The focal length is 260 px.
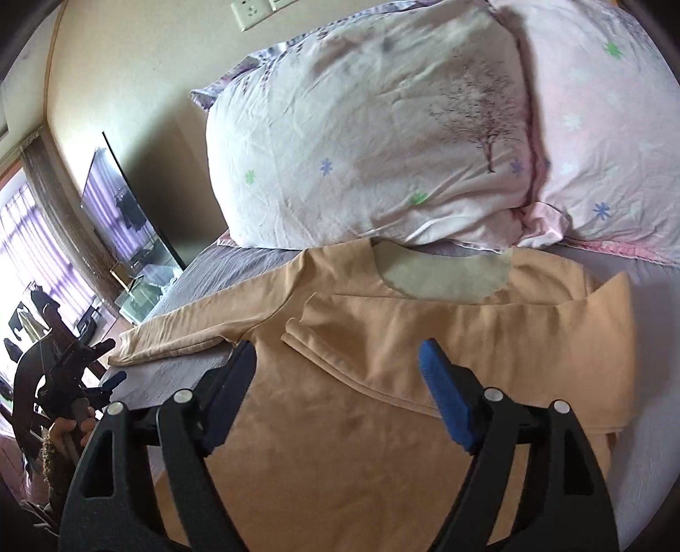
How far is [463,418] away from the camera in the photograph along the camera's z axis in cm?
6.7

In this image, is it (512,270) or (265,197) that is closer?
(512,270)

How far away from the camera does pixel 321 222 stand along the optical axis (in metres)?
0.349

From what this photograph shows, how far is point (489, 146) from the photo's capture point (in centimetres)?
22.7

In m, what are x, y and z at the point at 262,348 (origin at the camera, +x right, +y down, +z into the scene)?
(-0.082, 0.077, 0.271)

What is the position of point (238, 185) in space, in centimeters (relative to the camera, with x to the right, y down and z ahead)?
(-16.5, -15.2, 39.2)

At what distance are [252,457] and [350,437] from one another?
0.093m

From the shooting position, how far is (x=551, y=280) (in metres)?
0.208

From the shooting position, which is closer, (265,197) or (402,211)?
(402,211)

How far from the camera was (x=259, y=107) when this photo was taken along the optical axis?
30.9cm

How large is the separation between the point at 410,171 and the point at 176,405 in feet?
0.953

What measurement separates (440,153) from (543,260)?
0.166 meters

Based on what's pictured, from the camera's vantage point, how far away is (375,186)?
0.953ft

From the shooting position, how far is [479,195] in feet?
0.839

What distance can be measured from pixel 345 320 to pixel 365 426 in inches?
4.69

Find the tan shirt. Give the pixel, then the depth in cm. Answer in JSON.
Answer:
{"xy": [361, 404], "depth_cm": 20.1}

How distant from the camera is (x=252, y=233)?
0.445 meters
